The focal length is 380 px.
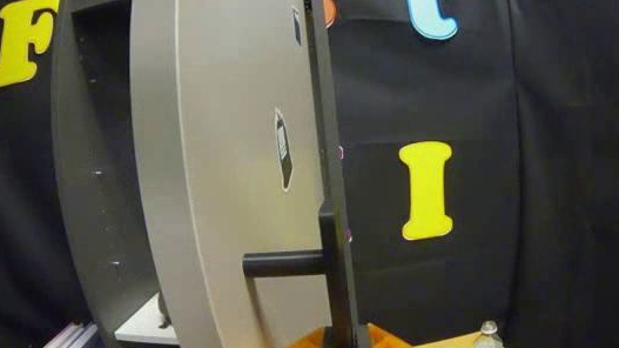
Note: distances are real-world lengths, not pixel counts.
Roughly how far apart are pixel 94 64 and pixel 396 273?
2.881ft

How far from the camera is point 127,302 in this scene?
0.521 metres

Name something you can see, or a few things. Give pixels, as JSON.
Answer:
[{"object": "cabinet door", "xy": [214, 114]}]

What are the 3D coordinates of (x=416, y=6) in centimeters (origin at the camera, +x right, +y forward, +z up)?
(28.3, 92.6, 52.2)

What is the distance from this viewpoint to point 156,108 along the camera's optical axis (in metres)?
0.102

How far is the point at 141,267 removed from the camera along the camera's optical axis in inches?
23.16

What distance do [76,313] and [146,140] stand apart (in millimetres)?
1048

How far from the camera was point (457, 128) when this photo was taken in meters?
0.971

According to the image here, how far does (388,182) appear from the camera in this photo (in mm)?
953

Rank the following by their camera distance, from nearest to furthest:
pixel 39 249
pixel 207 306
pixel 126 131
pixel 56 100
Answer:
pixel 207 306 → pixel 56 100 → pixel 126 131 → pixel 39 249

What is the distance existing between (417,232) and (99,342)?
81.3cm

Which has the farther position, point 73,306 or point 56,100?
point 73,306

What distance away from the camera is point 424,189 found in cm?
96.7

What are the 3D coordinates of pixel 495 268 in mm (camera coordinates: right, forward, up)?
(544, 1018, -327)

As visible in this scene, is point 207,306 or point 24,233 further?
point 24,233

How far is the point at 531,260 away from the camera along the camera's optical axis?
1019 millimetres

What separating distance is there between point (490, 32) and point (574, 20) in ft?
0.878

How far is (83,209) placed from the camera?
461 millimetres
